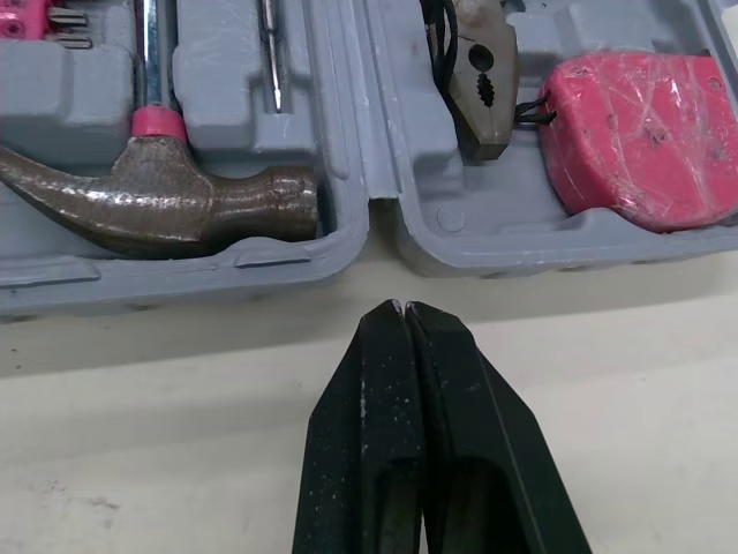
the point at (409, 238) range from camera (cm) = 11
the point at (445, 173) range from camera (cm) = 12
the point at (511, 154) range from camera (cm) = 14
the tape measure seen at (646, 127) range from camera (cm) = 13
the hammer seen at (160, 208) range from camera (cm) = 10
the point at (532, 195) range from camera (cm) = 13
